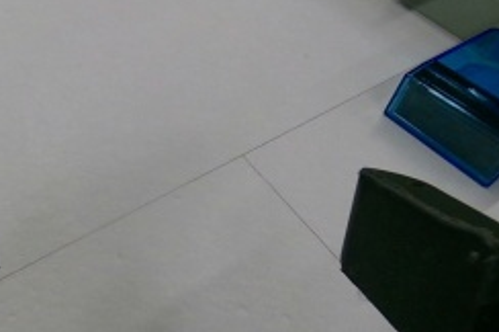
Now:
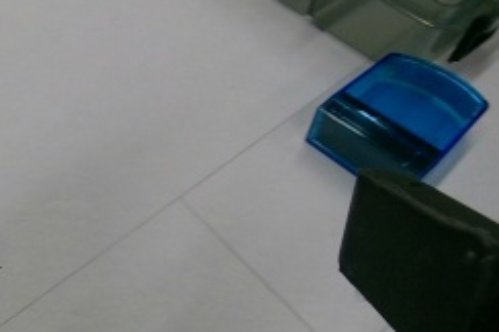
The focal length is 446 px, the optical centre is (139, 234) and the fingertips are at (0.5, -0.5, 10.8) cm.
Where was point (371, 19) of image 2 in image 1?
[466, 1]
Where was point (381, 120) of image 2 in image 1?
[479, 92]
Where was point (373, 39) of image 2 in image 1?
[468, 22]
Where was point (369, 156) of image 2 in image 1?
[458, 130]
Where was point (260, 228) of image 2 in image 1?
[328, 194]
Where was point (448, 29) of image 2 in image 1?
out of view
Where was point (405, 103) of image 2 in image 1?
out of view
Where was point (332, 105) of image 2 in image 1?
[423, 74]
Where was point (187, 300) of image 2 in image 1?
[242, 256]
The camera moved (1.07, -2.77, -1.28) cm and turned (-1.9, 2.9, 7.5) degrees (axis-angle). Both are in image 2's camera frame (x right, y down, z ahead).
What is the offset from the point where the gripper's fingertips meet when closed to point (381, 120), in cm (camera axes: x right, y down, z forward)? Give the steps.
In image 1: (479, 92)
Lens distortion: small
Without the rotation = (479, 92) rotated by (1.9, -2.9, -7.5) degrees = (427, 40)
Shift in y = 40 - 120 = -80 px
Pixels from centre = 40 - 234 = -194 px
Depth = (focal length * move down - pixels from centre * move ahead) / shift = (446 * (-2.77) - (-194) * (-1.28)) / (-80) = (-1235.42 - 248.32) / (-80) = -1483.74 / (-80) = 18.5 cm
Right of the camera = (x - centre x) * depth / focal length = (381 - 139) * 18.5 / 446 = 10.0 cm
Down from the camera = (y - centre y) * depth / focal length = (120 - 234) * 18.5 / 446 = -4.7 cm
From the fingertips = (right, down, depth) - fingertips = (10.0, -4.7, 18.5) - (0.5, -0.5, 10.8) = (9.5, -4.2, 7.7) cm
Between the fingers? no
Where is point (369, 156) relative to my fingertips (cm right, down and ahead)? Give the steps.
In image 1: (458, 130)
Lens distortion: small
Without the rotation = (458, 130) rotated by (1.9, -2.9, -7.5) degrees = (411, 80)
Shift in y = 80 - 156 = -76 px
Pixels from centre = 80 - 234 = -154 px
Depth = (focal length * move down - pixels from centre * move ahead) / shift = (446 * (-2.77) - (-154) * (-1.28)) / (-76) = (-1235.42 - 197.12) / (-76) = -1432.54 / (-76) = 18.8 cm
Right of the camera = (x - centre x) * depth / focal length = (369 - 139) * 18.8 / 446 = 9.7 cm
Down from the camera = (y - centre y) * depth / focal length = (156 - 234) * 18.8 / 446 = -3.3 cm
From the fingertips = (right, down, depth) - fingertips = (9.7, -3.3, 18.8) - (0.5, -0.5, 10.8) = (9.2, -2.8, 8.0) cm
Between the fingers? no
